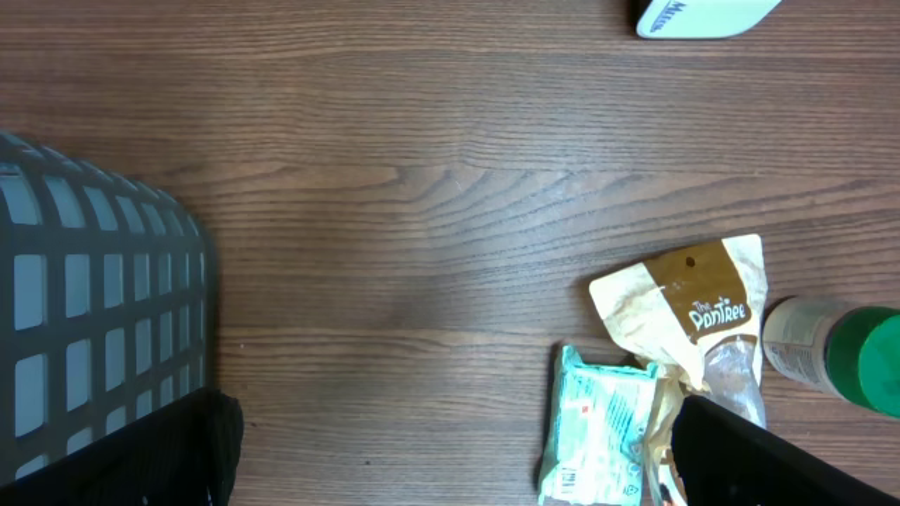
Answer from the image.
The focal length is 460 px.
1. If the robot turns its camera a little to the right, does the white barcode scanner move toward the middle of the view?
Yes
2. Is the gripper's horizontal pixel coordinate larger or smaller than the white barcode scanner's, when x is measured from the left edge of the camera image?
Smaller
